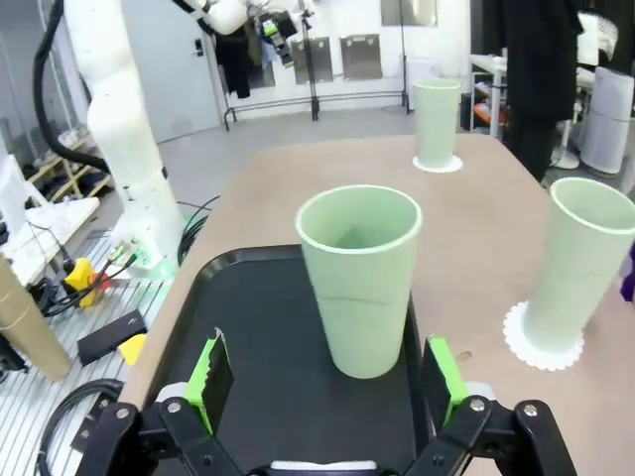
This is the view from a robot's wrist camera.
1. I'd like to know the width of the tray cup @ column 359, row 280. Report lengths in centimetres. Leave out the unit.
7.5
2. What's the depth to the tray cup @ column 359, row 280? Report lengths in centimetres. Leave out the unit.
22.8
